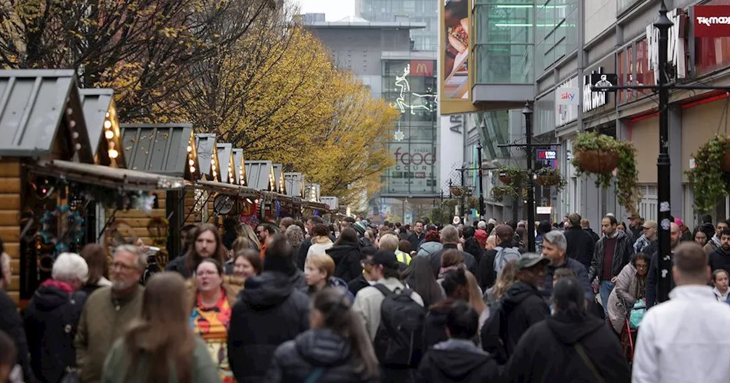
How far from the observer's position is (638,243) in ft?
61.6

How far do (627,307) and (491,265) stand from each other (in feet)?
6.51

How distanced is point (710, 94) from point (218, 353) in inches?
783

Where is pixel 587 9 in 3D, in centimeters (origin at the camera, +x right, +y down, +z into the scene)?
(777, -638, 4123)

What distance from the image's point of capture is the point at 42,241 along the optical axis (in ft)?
37.5

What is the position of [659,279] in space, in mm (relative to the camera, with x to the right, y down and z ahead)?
(3275, 982, 13097)

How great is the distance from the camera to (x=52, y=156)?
40.2 ft

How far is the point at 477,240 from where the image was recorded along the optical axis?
19.9 meters

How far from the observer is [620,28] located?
1376 inches

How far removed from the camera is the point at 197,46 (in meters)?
22.0

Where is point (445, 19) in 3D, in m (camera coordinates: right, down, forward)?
(4.36, -9.25, 63.48)

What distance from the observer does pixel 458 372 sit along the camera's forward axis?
22.8ft

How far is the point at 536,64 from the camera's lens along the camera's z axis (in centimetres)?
5386

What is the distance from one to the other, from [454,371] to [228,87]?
2891 cm

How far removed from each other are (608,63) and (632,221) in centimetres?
1551

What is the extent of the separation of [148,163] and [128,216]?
217 cm

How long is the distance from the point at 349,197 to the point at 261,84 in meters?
41.7

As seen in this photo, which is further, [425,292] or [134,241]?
[134,241]

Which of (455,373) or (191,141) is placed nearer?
(455,373)

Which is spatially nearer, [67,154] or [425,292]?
[425,292]

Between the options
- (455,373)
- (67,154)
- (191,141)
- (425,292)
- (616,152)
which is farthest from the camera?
(191,141)

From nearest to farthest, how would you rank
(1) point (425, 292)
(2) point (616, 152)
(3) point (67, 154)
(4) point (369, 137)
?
(1) point (425, 292) < (3) point (67, 154) < (2) point (616, 152) < (4) point (369, 137)

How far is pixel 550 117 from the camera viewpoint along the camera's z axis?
166 feet
